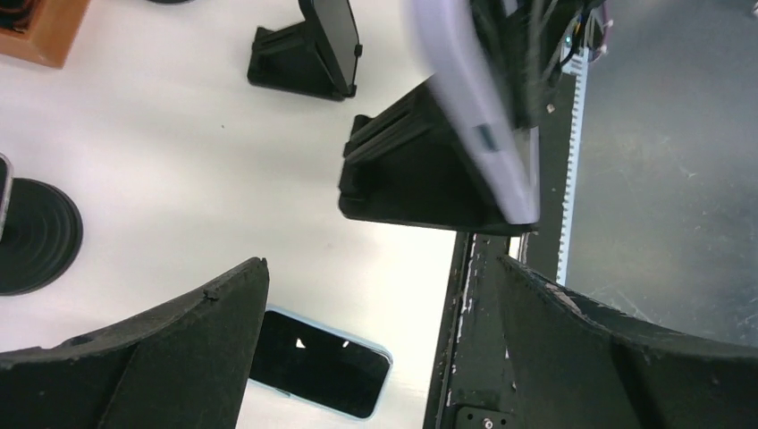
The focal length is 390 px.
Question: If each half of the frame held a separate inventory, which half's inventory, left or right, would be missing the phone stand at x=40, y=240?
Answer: Right.

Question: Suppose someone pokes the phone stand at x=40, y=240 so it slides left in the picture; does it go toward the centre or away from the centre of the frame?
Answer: Away from the centre.

